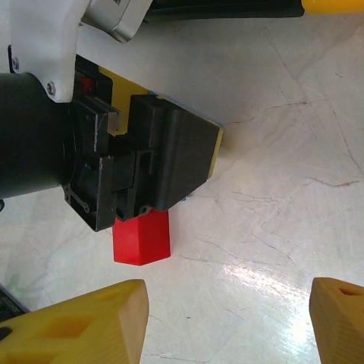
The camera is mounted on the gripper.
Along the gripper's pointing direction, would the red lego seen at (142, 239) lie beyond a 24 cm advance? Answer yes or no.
No
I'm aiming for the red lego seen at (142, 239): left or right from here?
Left
